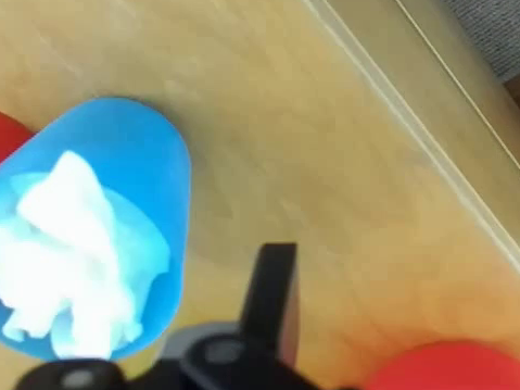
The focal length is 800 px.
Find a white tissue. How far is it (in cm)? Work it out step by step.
Position in the image: (61, 240)
Edge pixels: (12, 313), (128, 202)
Size in pixels = √((128 - 12)² + (313 - 202)²) = 161 px
Real size ≈ 5.1 cm
Distance = focal length × real size / size in pixels = 800 × 5.1 / 161 = 25.3 cm
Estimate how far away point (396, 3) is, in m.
0.561
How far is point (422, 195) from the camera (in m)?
0.345
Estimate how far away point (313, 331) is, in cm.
37.9
